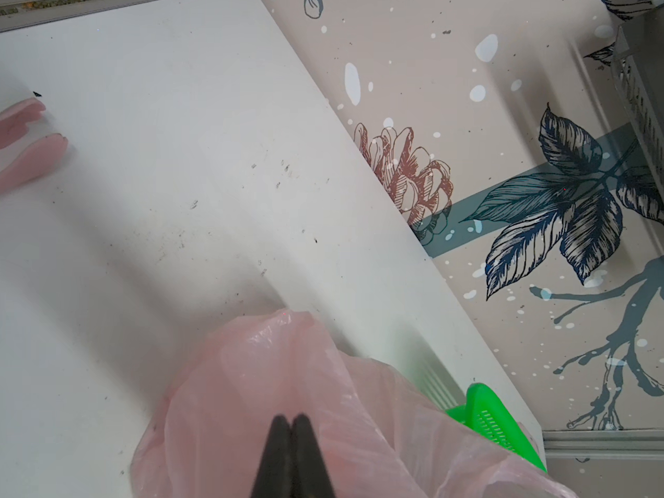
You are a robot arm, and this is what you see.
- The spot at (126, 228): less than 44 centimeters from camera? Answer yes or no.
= yes
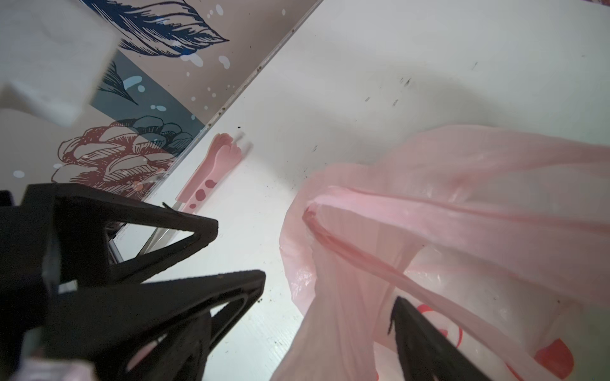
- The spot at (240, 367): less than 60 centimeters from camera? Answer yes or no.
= yes
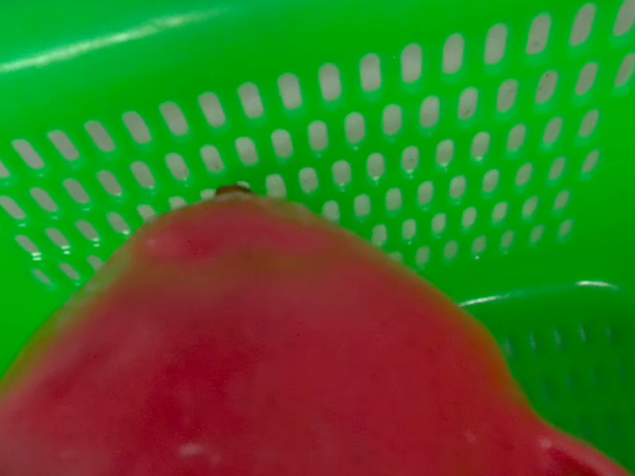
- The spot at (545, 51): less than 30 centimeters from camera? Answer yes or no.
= yes
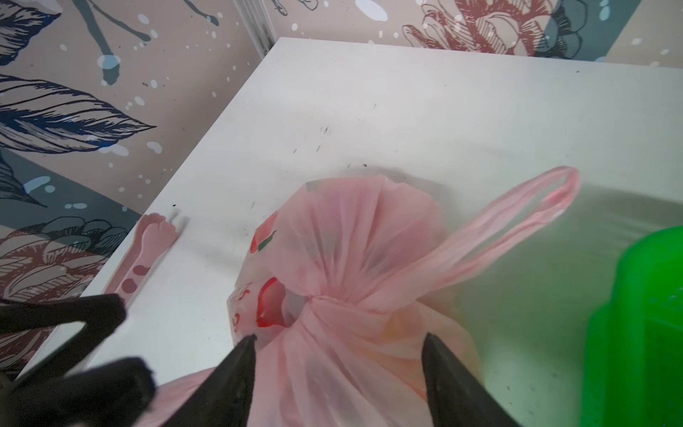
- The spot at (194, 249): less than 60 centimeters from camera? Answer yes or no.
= yes
